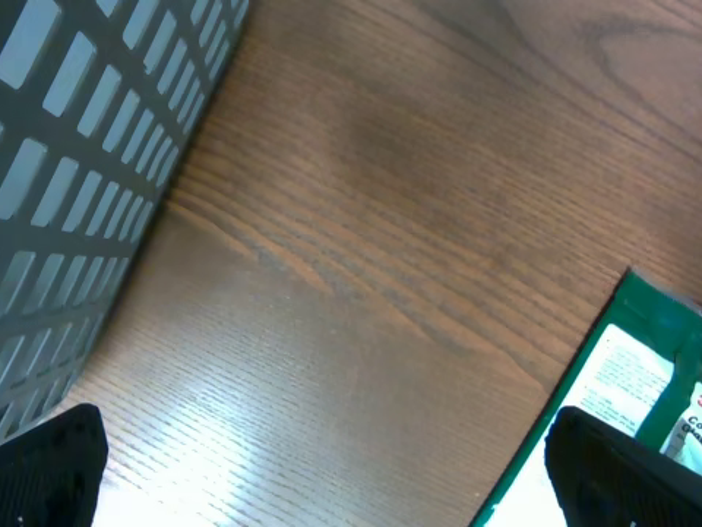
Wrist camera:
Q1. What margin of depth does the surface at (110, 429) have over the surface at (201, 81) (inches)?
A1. 1.9 inches

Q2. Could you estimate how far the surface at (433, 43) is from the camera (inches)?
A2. 13.8 inches

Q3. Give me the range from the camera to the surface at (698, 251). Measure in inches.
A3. 13.9 inches

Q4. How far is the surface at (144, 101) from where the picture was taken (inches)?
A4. 8.1 inches

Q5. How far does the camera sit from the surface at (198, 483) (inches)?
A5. 12.7 inches

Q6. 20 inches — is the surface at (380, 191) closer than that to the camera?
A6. yes

